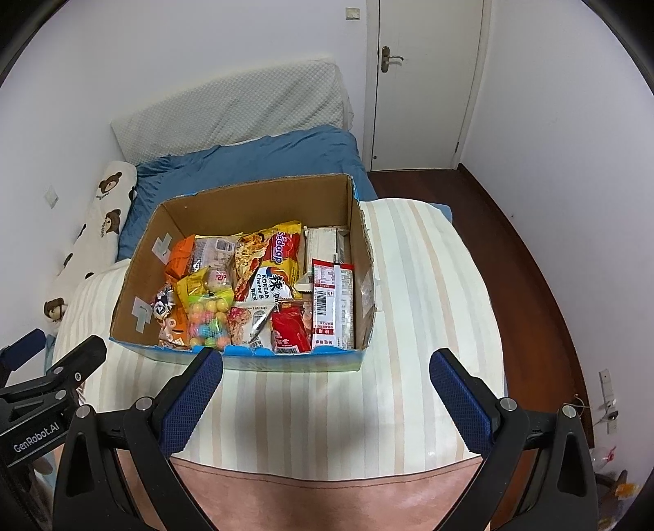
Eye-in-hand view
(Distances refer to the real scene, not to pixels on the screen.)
1. Any idea how far the point at 505,257 is from the point at 442,274?
140.6 cm
2. Can you tell if the point at 505,257 is more than 180 cm away from the camera?
no
3. Guess how far the point at 442,274 is from the lens.
34.6 cm
4. Which is the more distant of the point at 147,358 and the point at 335,419?
the point at 147,358
5. In this image, which is closer: the point at 237,302 or the point at 230,163?
the point at 237,302
6. What's the range from the camera to the point at 314,207?
37.8 cm
